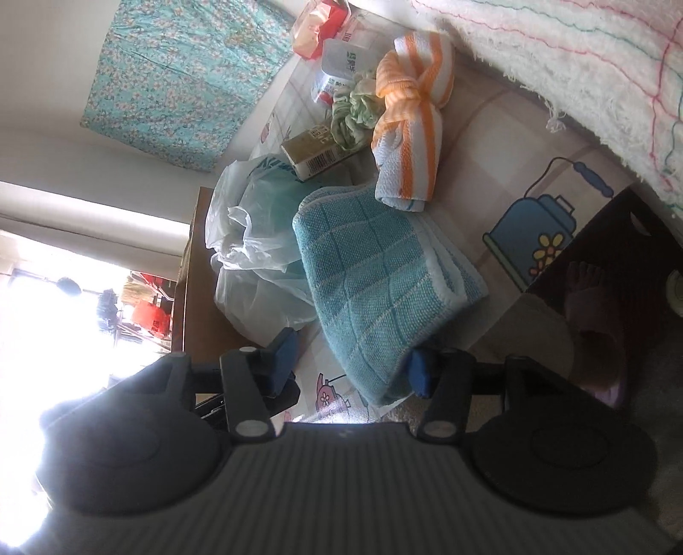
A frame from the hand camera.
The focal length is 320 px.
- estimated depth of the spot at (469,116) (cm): 19
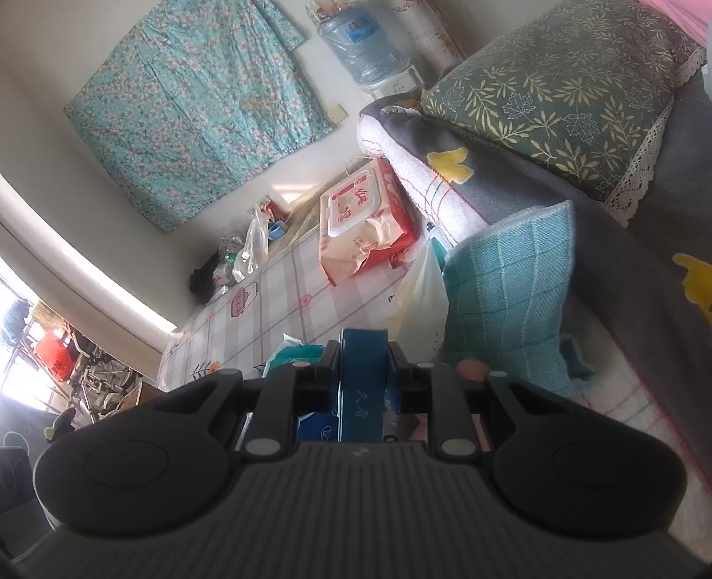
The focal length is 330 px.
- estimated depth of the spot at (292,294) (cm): 49
